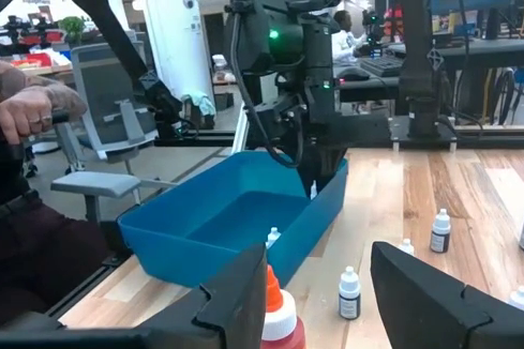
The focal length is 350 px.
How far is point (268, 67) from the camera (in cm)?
35.2
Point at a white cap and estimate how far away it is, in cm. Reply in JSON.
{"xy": [350, 287], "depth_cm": 29.9}
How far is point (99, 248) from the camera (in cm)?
46.0
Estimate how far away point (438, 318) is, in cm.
6.7
